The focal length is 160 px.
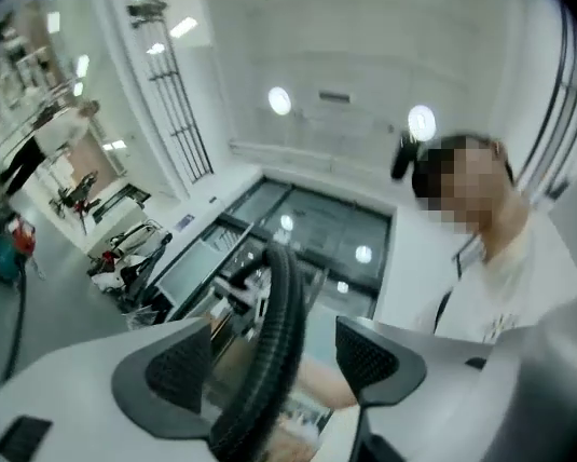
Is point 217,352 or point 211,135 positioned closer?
point 217,352

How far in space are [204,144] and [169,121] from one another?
3.703 feet

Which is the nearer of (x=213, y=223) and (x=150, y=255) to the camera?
(x=150, y=255)

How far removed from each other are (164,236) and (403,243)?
14.431 ft

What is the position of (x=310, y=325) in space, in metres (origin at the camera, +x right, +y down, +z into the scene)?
(0.328, 1.370, 2.155)

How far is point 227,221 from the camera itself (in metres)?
3.453

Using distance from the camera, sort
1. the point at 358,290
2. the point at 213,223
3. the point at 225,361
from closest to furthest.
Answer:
the point at 225,361 → the point at 358,290 → the point at 213,223

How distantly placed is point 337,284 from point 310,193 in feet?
8.399

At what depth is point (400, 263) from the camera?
242.4 cm

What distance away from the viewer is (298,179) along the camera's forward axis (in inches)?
168.55

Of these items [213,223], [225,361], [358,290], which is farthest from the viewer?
[213,223]

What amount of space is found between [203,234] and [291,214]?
6.830ft

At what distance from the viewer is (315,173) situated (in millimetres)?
4166

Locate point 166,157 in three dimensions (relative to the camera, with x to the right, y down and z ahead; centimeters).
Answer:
(-261.7, -165.7, 287.6)

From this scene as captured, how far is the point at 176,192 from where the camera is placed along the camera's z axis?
3421 millimetres

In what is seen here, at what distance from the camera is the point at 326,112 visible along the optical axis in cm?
344.2

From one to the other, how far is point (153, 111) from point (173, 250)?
110.45 inches

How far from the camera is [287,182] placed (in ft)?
14.838

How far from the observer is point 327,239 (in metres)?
3.326

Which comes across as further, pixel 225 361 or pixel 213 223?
pixel 213 223

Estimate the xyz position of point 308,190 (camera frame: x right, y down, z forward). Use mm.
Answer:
(553, -1091, 4337)

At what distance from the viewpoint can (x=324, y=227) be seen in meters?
3.538

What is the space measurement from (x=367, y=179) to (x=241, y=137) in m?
3.939
